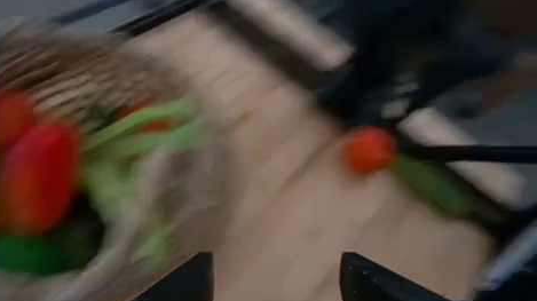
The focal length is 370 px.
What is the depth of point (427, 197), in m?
0.647
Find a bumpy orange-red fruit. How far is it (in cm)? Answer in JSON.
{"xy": [370, 148], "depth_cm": 61.1}
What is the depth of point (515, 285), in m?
0.668
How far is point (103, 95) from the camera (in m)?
0.418
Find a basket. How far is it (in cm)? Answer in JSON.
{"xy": [77, 71], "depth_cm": 41.3}
